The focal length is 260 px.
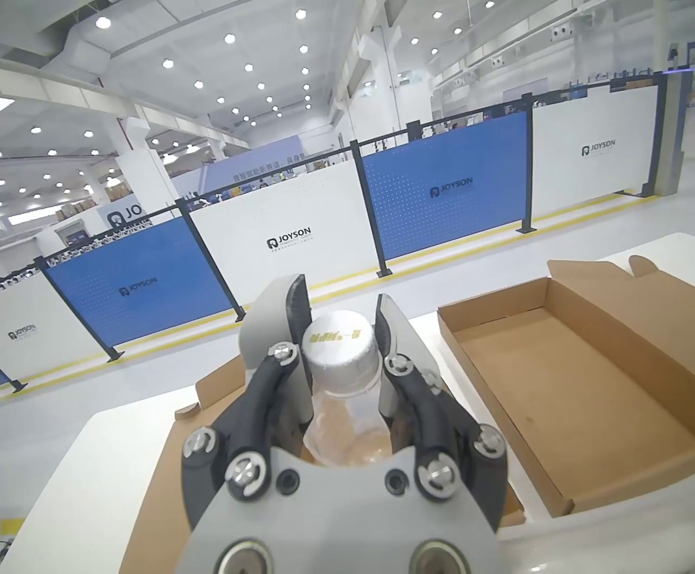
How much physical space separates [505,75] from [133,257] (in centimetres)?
447.5

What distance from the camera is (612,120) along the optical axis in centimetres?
206.4

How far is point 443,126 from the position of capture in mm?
2209

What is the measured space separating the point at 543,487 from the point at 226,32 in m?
5.090

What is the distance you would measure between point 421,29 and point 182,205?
3.910 metres

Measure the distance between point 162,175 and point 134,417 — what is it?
12.852 feet

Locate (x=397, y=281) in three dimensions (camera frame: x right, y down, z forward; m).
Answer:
(0.495, -0.156, 2.359)

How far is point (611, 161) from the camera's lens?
2258mm

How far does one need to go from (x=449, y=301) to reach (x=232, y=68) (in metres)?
4.525

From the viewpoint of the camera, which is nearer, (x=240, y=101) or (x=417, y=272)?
(x=417, y=272)

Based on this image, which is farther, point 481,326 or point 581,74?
point 581,74

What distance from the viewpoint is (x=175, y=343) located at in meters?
2.518

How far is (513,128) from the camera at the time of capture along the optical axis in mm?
2065

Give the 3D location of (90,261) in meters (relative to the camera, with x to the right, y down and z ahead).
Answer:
(-2.276, -0.334, 2.215)

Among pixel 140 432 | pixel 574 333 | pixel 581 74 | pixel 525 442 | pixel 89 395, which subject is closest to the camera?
pixel 525 442

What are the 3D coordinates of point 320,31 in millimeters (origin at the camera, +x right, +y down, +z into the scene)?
(-321, -3858, 3517)

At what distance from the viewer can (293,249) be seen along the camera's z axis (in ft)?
7.862

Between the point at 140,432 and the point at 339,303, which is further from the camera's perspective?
the point at 339,303

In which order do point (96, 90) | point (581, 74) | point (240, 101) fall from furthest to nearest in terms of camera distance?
1. point (240, 101)
2. point (96, 90)
3. point (581, 74)

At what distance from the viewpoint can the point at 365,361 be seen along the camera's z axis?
11.4 cm

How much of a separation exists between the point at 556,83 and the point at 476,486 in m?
4.667

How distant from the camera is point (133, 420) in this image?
0.534 meters

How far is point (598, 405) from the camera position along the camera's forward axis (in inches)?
12.32
